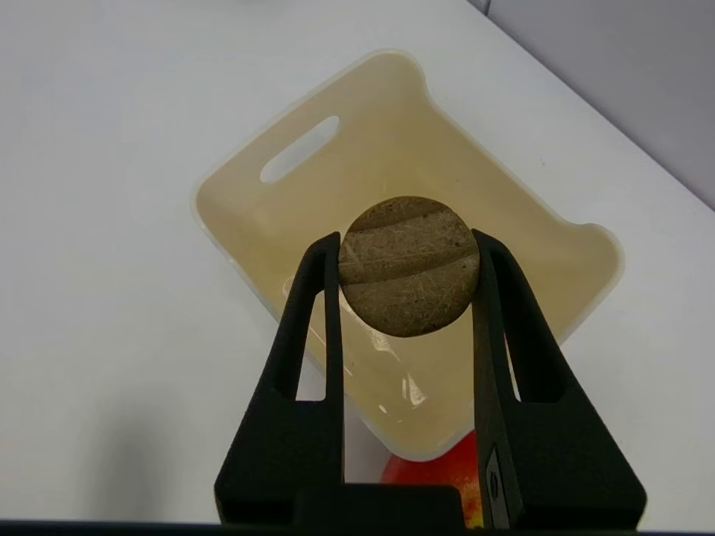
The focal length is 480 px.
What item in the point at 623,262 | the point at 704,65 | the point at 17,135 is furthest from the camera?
the point at 17,135

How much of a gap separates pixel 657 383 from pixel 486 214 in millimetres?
135

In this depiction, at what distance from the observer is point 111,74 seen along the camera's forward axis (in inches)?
13.13

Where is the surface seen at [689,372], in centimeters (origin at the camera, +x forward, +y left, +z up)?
(26.7, -18.5, -5.9)

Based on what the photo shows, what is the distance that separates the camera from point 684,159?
0.288m

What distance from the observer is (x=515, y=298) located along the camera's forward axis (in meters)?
0.101

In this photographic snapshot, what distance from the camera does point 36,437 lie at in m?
0.259

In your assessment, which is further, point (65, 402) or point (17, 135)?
point (17, 135)

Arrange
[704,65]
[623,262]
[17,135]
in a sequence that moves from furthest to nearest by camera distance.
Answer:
1. [17,135]
2. [623,262]
3. [704,65]

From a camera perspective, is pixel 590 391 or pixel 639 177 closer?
pixel 590 391

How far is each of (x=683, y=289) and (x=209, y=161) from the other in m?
0.299

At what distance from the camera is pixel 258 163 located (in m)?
0.310

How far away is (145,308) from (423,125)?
0.207 meters

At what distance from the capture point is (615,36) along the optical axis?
0.904 ft

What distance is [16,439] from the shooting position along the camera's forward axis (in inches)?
10.19

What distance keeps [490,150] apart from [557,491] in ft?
0.904

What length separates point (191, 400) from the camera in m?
0.265

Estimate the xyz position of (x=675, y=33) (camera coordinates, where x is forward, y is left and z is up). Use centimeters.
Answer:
(24.7, -16.4, 12.1)

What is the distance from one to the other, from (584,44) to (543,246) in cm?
12.8

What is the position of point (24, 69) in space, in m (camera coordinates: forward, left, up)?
(0.336, 0.233, 0.139)

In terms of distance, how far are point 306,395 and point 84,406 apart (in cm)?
12.2

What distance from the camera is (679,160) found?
291 mm
